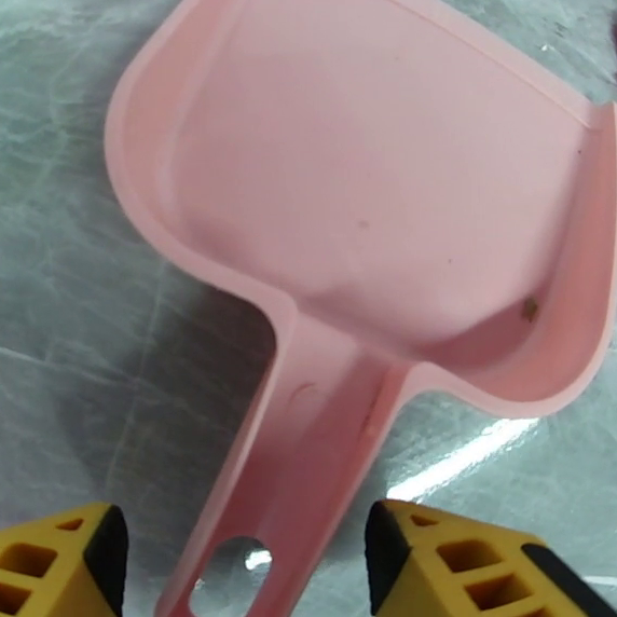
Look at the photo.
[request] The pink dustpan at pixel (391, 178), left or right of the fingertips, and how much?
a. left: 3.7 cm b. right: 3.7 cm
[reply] b. right: 3.7 cm
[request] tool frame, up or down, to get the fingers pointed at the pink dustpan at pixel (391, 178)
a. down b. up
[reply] b. up
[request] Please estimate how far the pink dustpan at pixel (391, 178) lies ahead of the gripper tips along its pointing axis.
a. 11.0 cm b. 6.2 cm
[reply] b. 6.2 cm
